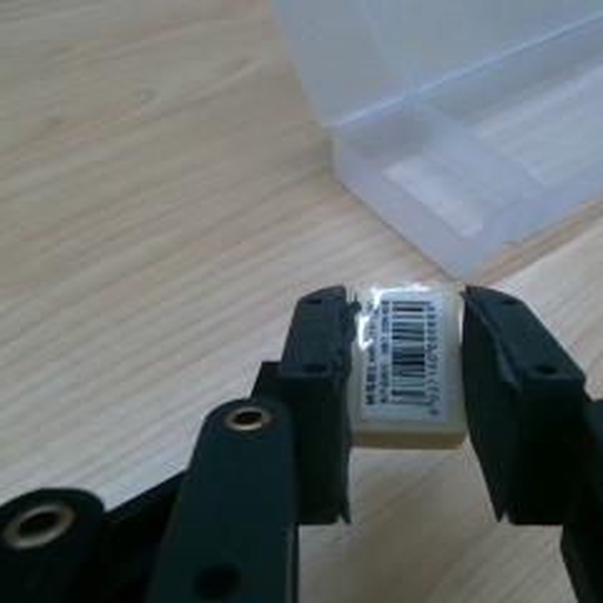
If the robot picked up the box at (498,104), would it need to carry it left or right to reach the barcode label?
left
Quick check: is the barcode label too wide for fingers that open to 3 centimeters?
No
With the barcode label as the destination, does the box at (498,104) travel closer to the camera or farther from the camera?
closer
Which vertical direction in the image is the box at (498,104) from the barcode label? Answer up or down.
up
